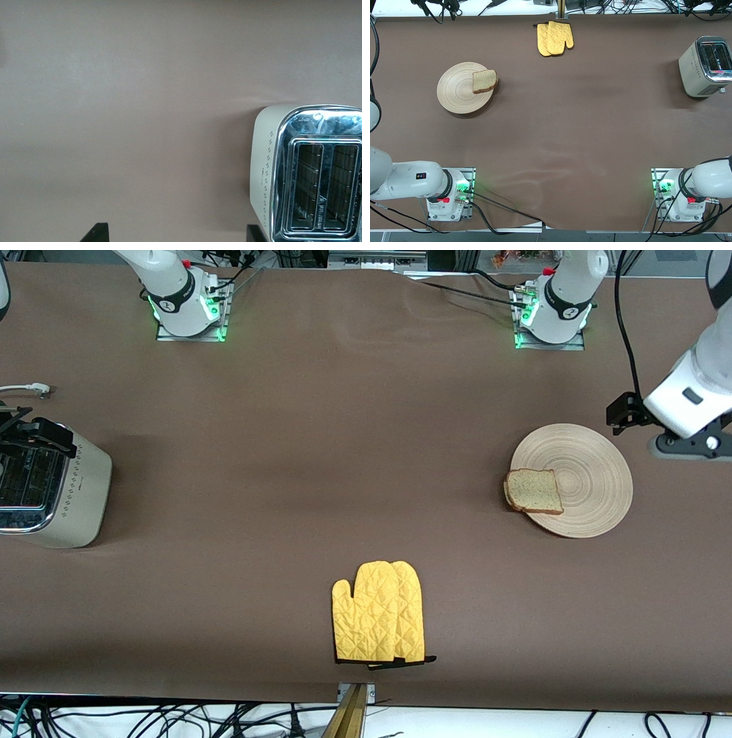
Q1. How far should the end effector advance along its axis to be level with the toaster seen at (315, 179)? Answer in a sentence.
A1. In the pointing direction, the distance still to close between the jaws and the toaster seen at (315, 179) is 7.7 inches.

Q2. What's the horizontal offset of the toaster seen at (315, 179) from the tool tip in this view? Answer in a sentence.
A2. Relative to the jaws, the side-to-side position of the toaster seen at (315, 179) is 7.8 inches to the right.

